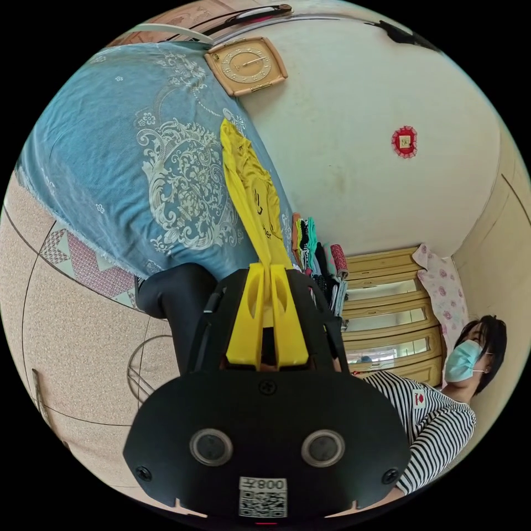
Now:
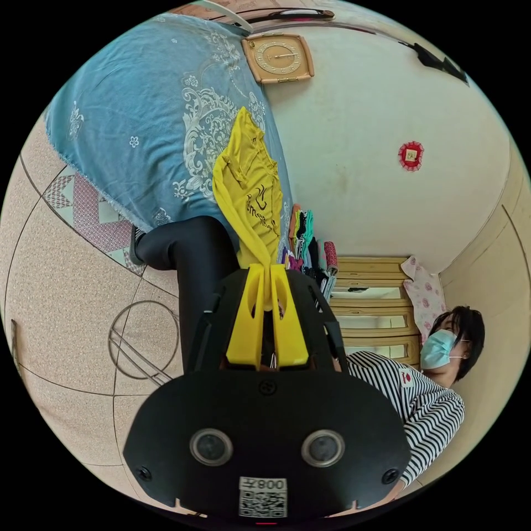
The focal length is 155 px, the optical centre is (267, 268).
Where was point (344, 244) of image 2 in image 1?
[351, 244]
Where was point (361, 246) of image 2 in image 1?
[369, 243]
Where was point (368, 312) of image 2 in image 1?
[385, 310]
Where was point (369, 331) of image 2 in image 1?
[389, 329]
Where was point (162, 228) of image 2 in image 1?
[153, 279]
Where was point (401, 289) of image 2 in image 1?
[416, 280]
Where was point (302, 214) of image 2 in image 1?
[303, 222]
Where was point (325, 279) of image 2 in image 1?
[336, 285]
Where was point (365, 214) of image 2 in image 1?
[368, 211]
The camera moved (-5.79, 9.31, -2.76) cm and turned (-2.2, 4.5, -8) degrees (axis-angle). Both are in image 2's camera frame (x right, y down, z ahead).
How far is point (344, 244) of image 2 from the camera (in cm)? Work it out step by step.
Match in image 1: (351, 244)
Lens distortion: too large to triangulate
Depth by eye ≈ 222.2 cm
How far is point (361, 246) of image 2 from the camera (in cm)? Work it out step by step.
Match in image 1: (369, 243)
Lens distortion: too large to triangulate
Depth by eye ≈ 216.1 cm
